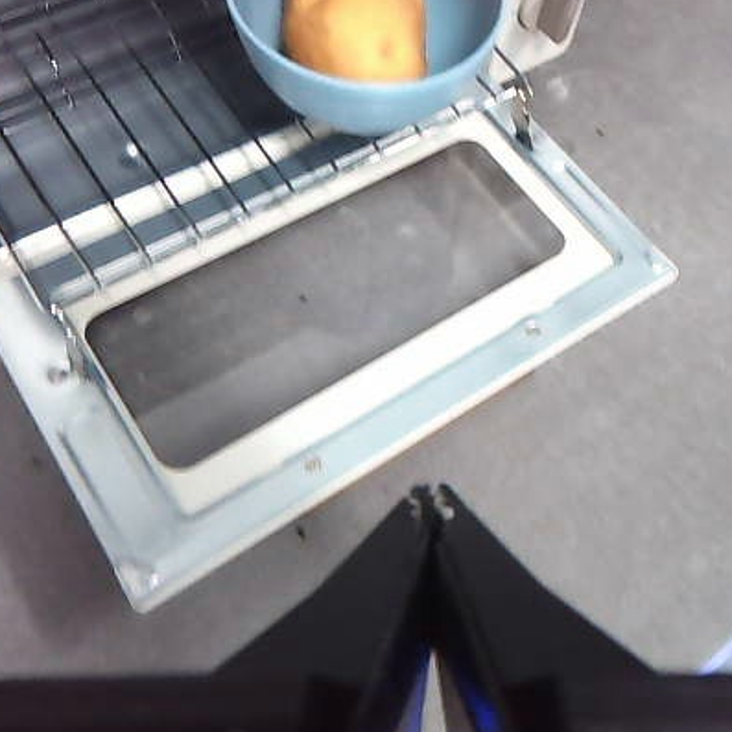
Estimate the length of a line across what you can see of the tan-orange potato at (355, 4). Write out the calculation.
True span: about 6.1 cm
Endpoints: (284, 4), (425, 4)
Span in pixels = 425 - 284 = 141 px
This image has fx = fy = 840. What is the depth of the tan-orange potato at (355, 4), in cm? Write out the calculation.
Depth = focal length * true span / span in pixels = 840 * 6.1 / 141 = 36.3 cm
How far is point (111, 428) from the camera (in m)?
0.35
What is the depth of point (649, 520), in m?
0.40
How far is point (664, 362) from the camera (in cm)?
44.1
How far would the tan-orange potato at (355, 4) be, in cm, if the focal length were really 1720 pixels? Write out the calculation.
Depth = focal length * true span / span in pixels = 1720 * 6.1 / 141 = 74.4 cm
